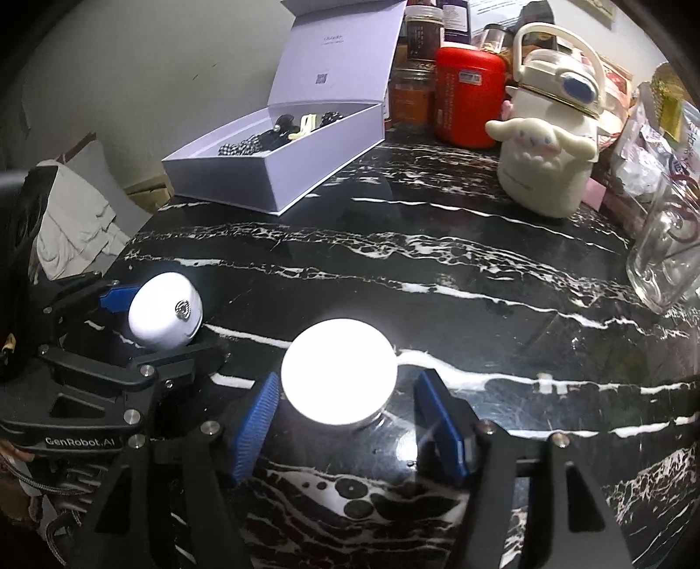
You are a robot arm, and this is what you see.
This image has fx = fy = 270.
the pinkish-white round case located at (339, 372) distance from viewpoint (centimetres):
10.9
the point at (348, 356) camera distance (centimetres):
11.3
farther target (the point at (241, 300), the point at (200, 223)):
point at (200, 223)
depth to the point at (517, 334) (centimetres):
13.6
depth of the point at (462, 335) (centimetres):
14.0
